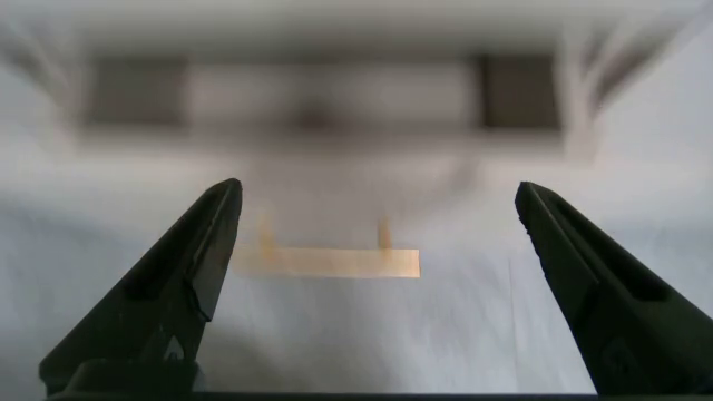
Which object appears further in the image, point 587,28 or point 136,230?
point 136,230

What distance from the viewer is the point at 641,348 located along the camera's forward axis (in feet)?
0.238

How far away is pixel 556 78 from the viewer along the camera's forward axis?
21.7cm

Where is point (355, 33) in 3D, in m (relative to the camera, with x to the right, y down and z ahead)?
(0.001, -0.084, 0.185)

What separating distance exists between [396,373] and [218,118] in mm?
252

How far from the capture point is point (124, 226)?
0.289 m

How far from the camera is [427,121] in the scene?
0.265 metres

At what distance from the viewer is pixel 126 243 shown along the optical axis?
29.2cm

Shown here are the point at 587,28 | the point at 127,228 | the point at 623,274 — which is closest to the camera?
the point at 623,274

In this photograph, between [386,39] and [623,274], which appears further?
[386,39]

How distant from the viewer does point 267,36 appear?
0.188 meters

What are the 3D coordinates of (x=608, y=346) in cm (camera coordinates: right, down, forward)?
(5.8, 3.4, 8.2)

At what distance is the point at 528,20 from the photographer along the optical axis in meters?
0.175

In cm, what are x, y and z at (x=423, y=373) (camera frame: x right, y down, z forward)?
(5.9, 14.9, 30.9)

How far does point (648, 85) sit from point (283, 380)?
34.4 cm

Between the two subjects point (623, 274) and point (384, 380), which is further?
point (384, 380)

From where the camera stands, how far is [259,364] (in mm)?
318

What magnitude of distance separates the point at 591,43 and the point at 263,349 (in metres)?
0.324

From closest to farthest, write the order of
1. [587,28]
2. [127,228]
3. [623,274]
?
[623,274] < [587,28] < [127,228]

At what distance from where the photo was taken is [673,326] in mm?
71

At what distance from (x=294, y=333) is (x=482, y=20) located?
0.915ft

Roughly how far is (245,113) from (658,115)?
0.290 m
